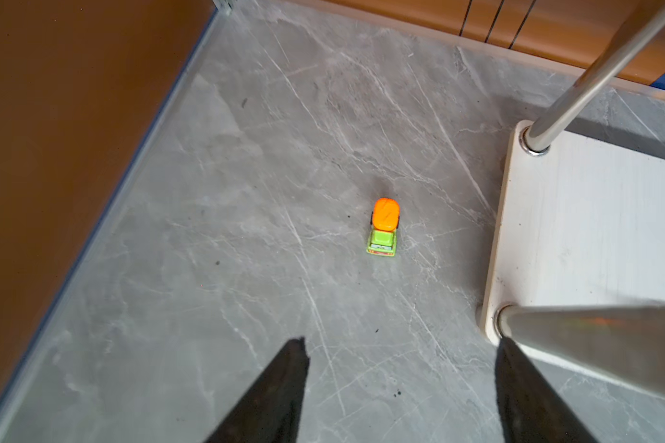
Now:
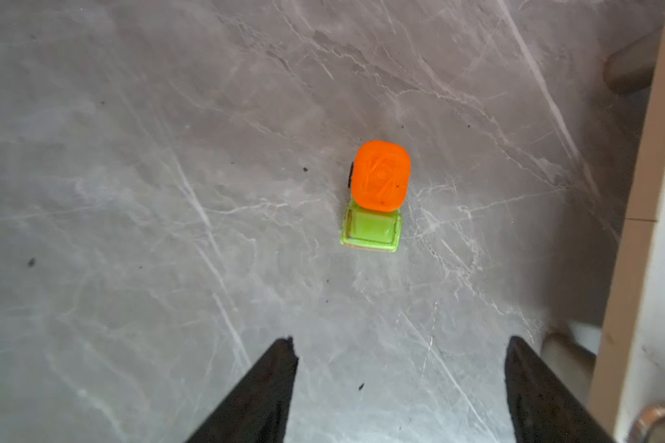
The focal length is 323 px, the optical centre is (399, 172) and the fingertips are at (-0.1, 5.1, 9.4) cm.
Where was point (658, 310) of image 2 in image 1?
[503, 262]
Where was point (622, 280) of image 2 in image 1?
[491, 253]
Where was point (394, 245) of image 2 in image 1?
[393, 251]
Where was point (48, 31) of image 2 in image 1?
[233, 156]
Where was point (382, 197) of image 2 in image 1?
[386, 222]
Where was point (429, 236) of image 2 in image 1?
[411, 250]
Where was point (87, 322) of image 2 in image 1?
[241, 293]
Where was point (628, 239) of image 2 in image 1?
[494, 236]
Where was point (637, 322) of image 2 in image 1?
[494, 267]
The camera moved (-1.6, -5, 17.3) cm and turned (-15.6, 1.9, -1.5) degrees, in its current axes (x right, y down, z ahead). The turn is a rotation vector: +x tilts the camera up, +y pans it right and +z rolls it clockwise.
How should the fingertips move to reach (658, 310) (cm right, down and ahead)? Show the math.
Match in image 1: (503, 262)
Lens distortion: small
With the camera's turn undone = (503, 262) rotated by (15.6, -1.9, 1.5) degrees = (486, 174)
Shift in x = 486 - 658 = -172 px
Pixels from centre = 486 - 399 = 87 px
Depth = (focal length · move right - pixels from centre · move ahead) / shift = (323 · (-1.6) - 87 · 17.3) / (-172) = (-516.8 - 1505.1) / (-172) = -2021.9 / (-172) = 11.8 cm
Right of the camera ≈ 9.5 cm
Down from the camera ≈ 4.7 cm
From the fingertips = (right, down, depth) - fingertips = (9.5, 4.7, 11.8) - (-0.1, 5.1, 9.4) = (9.6, -0.4, 2.4) cm
Would the fingertips close on that exact spot? no
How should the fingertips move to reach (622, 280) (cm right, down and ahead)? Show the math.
Match in image 1: (491, 253)
Lens distortion: small
With the camera's turn undone = (491, 253) rotated by (15.6, -1.9, 1.5) degrees = (476, 165)
Shift in x = 476 - 622 = -146 px
Pixels from centre = 476 - 399 = 77 px
Depth = (focal length · move right - pixels from centre · move ahead) / shift = (323 · (-1.6) - 77 · 17.3) / (-146) = (-516.8 - 1332.1) / (-146) = -1848.9 / (-146) = 12.7 cm
Right of the camera ≈ 8.8 cm
Down from the camera ≈ 4.0 cm
From the fingertips = (right, down, depth) - fingertips = (8.8, 4.0, 12.7) - (-0.1, 5.1, 9.4) = (8.9, -1.1, 3.3) cm
Would the fingertips close on that exact spot? no
